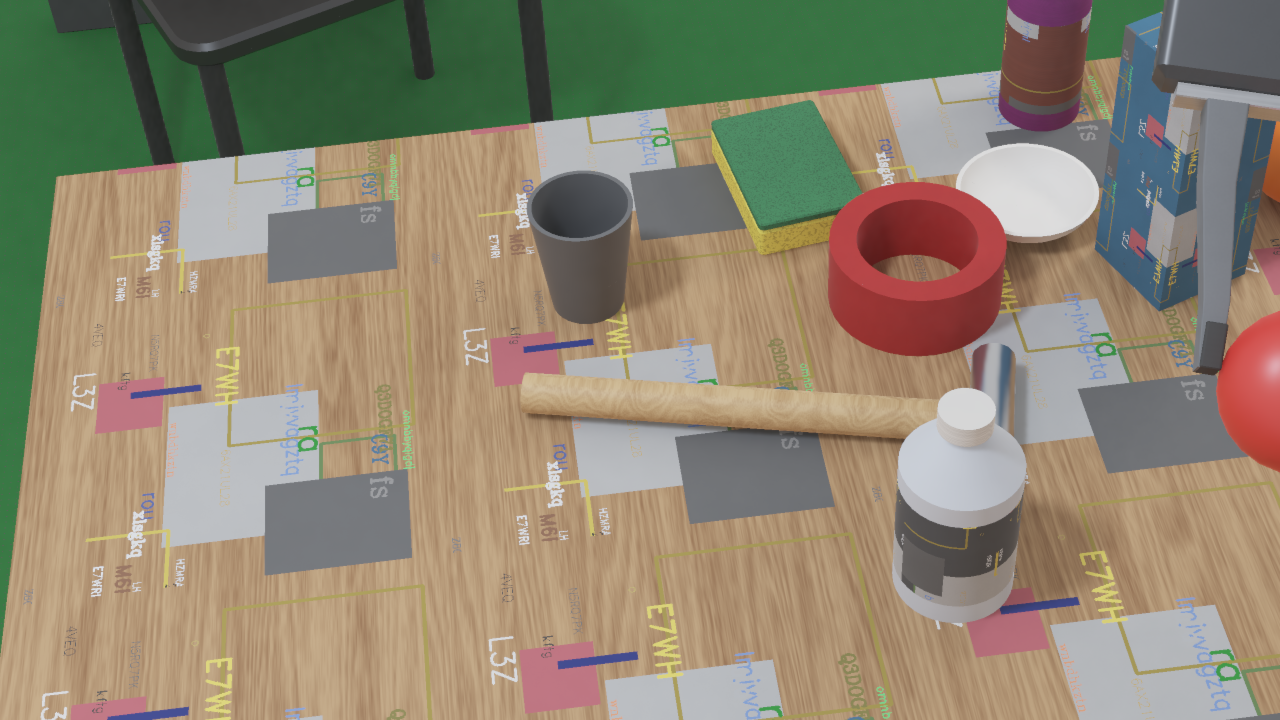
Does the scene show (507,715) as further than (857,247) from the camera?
No

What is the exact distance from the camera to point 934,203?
136.8cm

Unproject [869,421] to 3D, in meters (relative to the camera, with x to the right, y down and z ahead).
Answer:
(0.136, 0.037, 1.275)

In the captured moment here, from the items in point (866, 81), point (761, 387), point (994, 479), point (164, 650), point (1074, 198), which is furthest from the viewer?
point (866, 81)

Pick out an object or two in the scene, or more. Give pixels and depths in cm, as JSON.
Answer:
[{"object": "cup", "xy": [586, 262], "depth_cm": 132.5}, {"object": "bowl", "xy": [1031, 190], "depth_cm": 143.5}]

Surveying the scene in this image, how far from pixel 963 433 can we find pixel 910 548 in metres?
0.089

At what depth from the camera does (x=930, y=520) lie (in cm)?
113.8

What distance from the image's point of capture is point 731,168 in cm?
143.3

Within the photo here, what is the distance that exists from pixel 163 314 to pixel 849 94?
501 mm

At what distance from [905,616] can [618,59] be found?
1859 mm

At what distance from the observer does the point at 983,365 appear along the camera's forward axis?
4.251 feet

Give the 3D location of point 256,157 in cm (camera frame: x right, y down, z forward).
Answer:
(-26.9, -14.2, 150.6)

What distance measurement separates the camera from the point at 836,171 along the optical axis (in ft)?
4.664

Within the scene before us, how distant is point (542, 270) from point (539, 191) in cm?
8.1

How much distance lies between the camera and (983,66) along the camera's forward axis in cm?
291.1

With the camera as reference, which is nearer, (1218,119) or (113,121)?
(1218,119)

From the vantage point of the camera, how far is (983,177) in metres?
1.436

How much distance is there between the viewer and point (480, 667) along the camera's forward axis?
1188 millimetres
